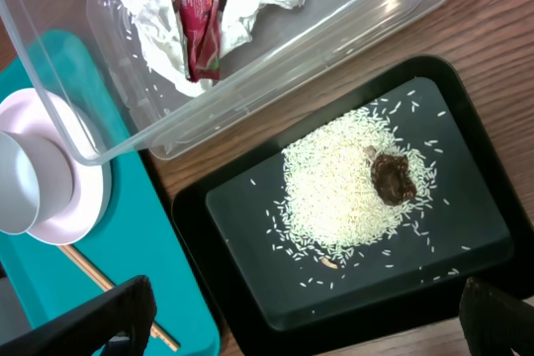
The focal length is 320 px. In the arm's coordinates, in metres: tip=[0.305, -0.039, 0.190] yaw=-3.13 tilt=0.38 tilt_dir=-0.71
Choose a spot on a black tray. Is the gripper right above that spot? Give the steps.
Black tray: pixel (240, 298)
Going straight down, the gripper lands at: (370, 179)
Offset right in the image ~ -0.129 m
Offset up in the image ~ -0.133 m
Image right, in the arm's axes = (cos(yaw), sin(yaw)) = (cos(-3.13), sin(-3.13)) = (-1.000, -0.012)
Image up, in the arm's axes = (-sin(yaw), cos(yaw)) = (0.012, -1.000)
Move = offset right * image right + offset up * image up = -0.129 * (-1.000, -0.012) + (-0.133) * (0.012, -1.000) = (0.127, 0.135) m
New position = tip + move = (0.305, -0.039) + (0.127, 0.135) = (0.432, 0.096) m
Distance to move = sqrt(0.127**2 + 0.135**2) = 0.185 m
Lined up (within 0.02 m)? 0.185 >= 0.02, so no
